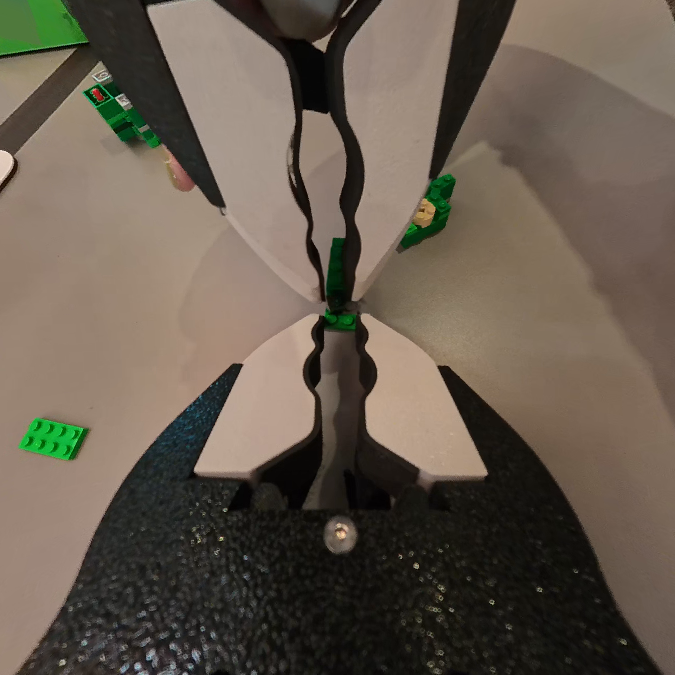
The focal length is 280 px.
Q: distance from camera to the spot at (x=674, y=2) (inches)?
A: Approx. 10.9 inches
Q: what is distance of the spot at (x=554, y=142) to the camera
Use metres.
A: Approx. 0.208 metres
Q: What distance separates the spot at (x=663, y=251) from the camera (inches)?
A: Approx. 6.6 inches
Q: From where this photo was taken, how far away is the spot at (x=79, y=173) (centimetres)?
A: Approx. 24.3 centimetres
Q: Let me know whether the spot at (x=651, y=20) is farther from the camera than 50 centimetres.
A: No
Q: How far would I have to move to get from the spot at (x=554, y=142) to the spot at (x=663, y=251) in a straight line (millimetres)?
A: Approx. 107 millimetres
